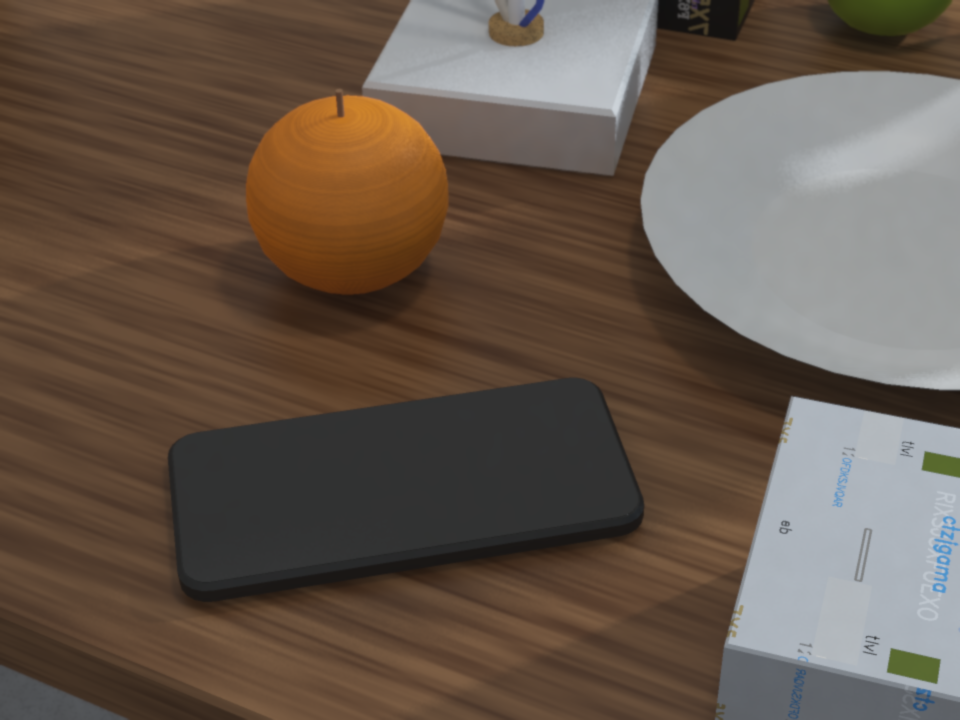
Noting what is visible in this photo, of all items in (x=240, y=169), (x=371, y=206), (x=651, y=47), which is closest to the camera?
(x=371, y=206)

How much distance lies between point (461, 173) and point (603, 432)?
0.556 feet

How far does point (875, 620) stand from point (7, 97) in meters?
0.472

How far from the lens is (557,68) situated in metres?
0.673

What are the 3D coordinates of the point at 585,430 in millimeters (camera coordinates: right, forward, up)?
(35, 545, -23)

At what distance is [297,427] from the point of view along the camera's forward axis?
0.549m

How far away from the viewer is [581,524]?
51.4 centimetres

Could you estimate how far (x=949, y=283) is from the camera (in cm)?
60.7

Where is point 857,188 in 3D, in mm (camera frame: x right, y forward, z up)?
(148, 654, 67)

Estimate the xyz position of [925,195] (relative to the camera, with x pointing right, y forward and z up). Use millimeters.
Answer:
(174, 649, 64)

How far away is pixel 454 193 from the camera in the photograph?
0.663 m

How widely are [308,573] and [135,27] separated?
0.360 metres

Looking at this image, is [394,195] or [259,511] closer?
[259,511]

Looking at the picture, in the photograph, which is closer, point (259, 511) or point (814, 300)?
point (259, 511)

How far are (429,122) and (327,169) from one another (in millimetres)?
112

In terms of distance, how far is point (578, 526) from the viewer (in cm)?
51.3

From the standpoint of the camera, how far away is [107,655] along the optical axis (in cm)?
48.9

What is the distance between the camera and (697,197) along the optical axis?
633 millimetres

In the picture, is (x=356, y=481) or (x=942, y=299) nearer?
(x=356, y=481)

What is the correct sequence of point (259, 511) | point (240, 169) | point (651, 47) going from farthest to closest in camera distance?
point (651, 47), point (240, 169), point (259, 511)

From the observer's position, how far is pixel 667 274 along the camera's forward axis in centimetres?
62.1

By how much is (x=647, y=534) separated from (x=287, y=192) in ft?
0.562

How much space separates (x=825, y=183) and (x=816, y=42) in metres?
0.117
